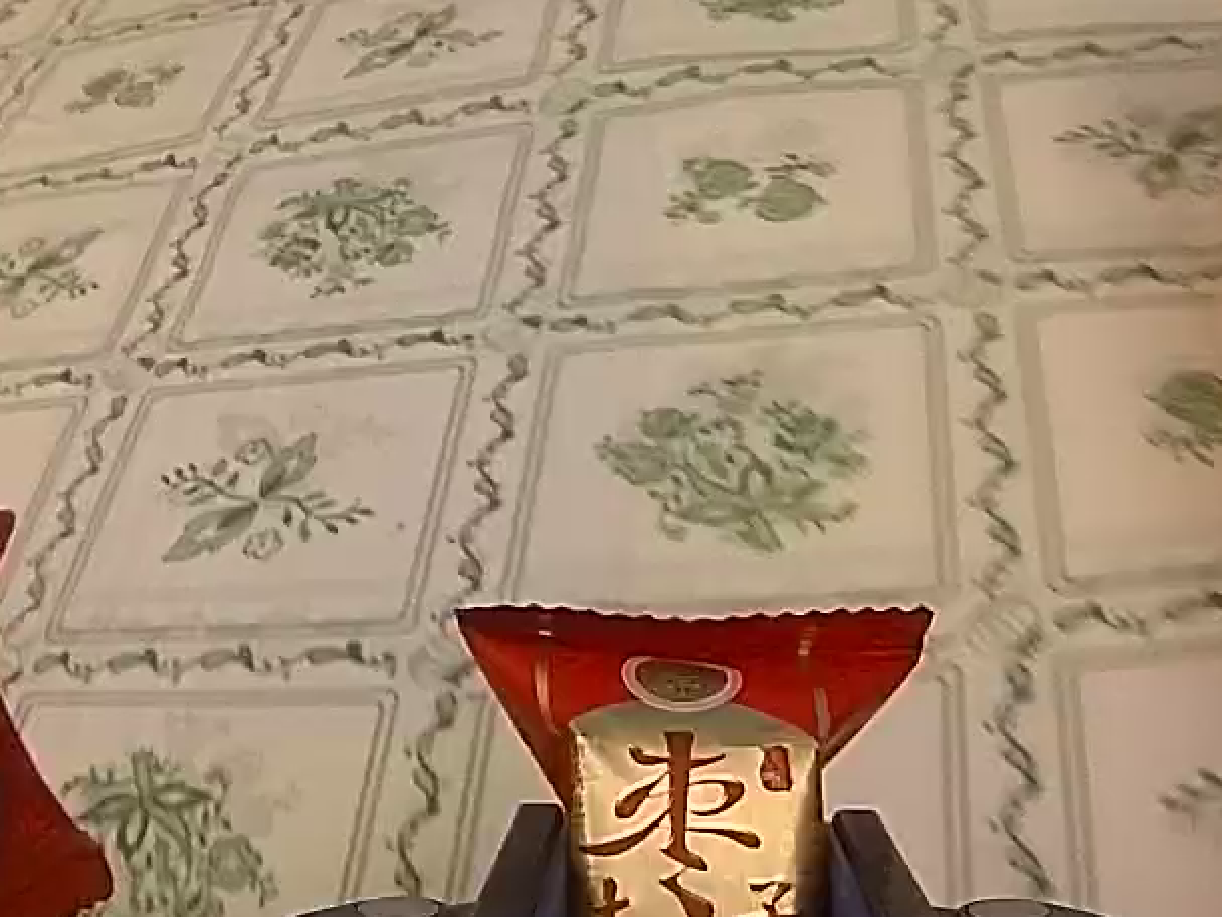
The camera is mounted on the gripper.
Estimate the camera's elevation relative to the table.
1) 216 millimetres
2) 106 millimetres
1
